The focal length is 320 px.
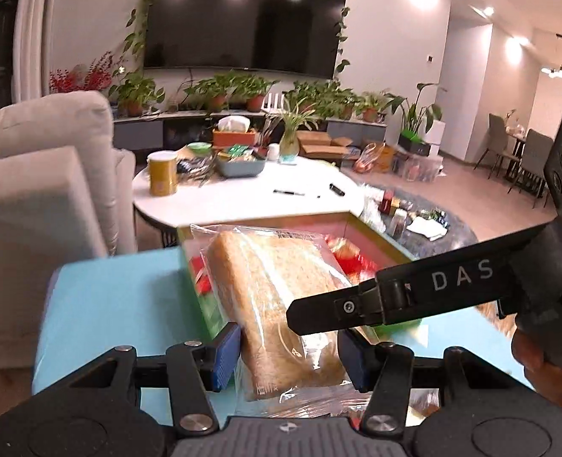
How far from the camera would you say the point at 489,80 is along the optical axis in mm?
3231

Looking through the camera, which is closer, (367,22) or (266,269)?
(266,269)

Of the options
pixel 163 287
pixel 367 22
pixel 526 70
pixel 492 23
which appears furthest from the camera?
pixel 526 70

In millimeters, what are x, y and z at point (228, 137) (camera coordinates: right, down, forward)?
(-206, -362, 1209)

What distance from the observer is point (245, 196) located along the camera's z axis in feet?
3.026

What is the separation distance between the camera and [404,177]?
8.928ft

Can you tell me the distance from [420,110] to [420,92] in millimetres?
356

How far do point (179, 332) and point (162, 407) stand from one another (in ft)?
0.325

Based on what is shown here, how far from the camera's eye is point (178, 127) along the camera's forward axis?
2.172m

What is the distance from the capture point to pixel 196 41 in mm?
2011

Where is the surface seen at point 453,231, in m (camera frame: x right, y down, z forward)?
(0.658, 0.001, 1.085)

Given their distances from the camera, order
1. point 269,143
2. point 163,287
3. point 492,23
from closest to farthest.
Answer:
point 163,287, point 269,143, point 492,23

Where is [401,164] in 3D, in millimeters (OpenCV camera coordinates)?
(1080, -588, 2685)

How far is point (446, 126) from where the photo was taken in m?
3.789

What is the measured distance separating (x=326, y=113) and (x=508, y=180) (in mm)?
3119

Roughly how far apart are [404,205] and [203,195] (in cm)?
77.3

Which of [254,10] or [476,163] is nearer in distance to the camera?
[254,10]

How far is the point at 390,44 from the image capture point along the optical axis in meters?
2.606

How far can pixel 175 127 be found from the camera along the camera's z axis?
2164mm

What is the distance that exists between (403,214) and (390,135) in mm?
2278

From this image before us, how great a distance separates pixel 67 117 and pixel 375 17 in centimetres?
298.1

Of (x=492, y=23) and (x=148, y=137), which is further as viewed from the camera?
(x=492, y=23)

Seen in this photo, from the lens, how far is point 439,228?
105.7 centimetres
